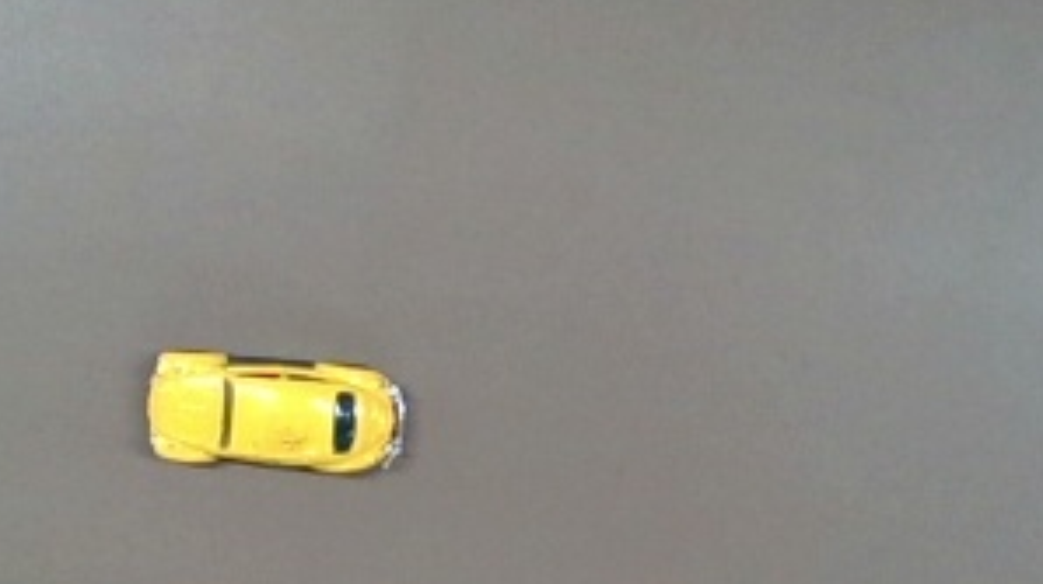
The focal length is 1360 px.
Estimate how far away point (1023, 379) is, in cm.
59.0
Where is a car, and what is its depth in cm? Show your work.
Location: (278, 414)
Edges: (145, 404), (403, 422)
Span in the image = sqrt((403 - 145)**2 + (422 - 404)**2) = 259 px
Actual span ~ 10.9 cm
Distance = focal length * actual span / span in the image = 1360 * 10.9 / 259 = 57.2 cm
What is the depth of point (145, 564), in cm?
61.0
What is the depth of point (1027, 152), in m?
0.58
